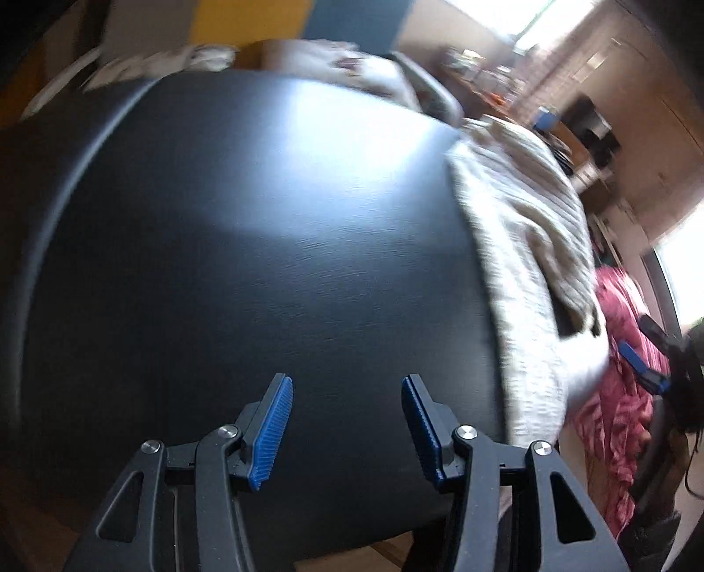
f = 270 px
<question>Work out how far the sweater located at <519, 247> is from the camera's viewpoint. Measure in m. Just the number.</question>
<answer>0.293</answer>
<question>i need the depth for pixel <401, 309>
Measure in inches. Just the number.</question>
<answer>8.1</answer>
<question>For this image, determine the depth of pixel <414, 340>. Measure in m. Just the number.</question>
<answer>0.199</answer>
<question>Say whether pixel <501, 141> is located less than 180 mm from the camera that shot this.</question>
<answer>no</answer>
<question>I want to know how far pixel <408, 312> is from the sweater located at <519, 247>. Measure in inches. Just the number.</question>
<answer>8.3</answer>
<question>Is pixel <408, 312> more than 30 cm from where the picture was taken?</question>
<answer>no</answer>
